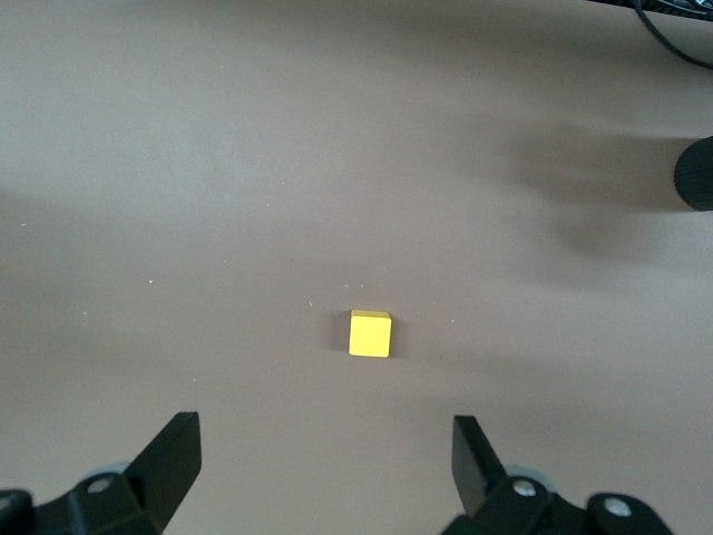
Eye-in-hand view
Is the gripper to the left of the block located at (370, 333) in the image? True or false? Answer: True.
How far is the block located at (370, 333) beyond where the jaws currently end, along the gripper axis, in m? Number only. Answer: 0.371
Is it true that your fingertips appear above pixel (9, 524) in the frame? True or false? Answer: True.
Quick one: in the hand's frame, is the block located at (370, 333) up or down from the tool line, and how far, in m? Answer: down: 0.064
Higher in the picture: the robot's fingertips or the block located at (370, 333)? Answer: The block located at (370, 333).
